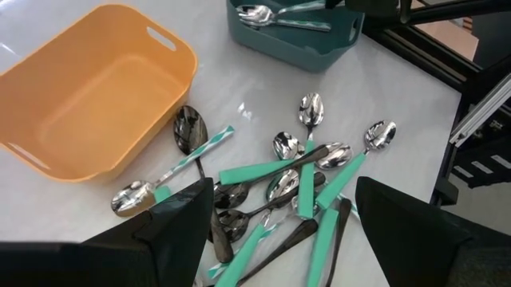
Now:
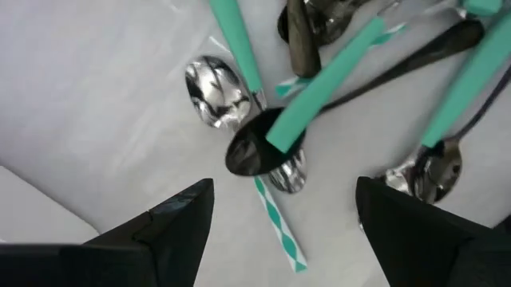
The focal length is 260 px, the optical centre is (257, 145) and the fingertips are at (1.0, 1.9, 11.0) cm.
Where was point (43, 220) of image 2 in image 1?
out of view
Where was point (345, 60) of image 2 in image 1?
[247, 249]
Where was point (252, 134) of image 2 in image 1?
out of view
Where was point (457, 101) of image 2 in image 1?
[318, 263]
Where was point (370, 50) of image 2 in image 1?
[261, 241]
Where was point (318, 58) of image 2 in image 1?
[231, 249]
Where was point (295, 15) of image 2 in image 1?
[215, 227]
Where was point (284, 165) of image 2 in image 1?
out of view
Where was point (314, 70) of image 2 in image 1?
[230, 257]
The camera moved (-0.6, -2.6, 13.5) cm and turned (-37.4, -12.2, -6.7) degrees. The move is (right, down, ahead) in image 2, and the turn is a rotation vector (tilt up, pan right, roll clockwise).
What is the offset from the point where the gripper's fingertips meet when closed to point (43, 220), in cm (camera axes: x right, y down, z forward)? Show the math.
Match in image 1: out of view, so can't triangulate
Depth: about 20.4 cm
Right of the camera: about -17.1 cm
Down from the camera: about 6.0 cm
From the fingertips = (right, down, depth) - fingertips = (-17.1, 6.0, 20.4) - (1.0, 1.9, 11.0) = (-18.1, 4.1, 9.4) cm
Between the fingers? no
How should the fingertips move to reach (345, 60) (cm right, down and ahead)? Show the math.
Match in image 1: (247, 249)
Lens distortion: small
Corrected for the turn = (247, 249) rotated by (37.4, 12.2, 6.7) degrees = (302, 74)
Shift in x = 302 - 345 = -43 px
Pixels from centre = 302 - 257 = 45 px
Depth = (focal length * move right - pixels from centre * move ahead) / shift = (260 * (-0.6) - 45 * 13.5) / (-43) = (-156 - 607.5) / (-43) = -763.5 / (-43) = 17.8 cm
Right of the camera = (x - centre x) * depth / focal length = (345 - 257) * 17.8 / 260 = 6.0 cm
Down from the camera = (y - centre y) * depth / focal length = (60 - 145) * 17.8 / 260 = -5.8 cm
From the fingertips = (right, down, depth) - fingertips = (6.0, -5.8, 17.8) - (1.0, 1.9, 11.0) = (5.0, -7.7, 6.8) cm
Between the fingers? no
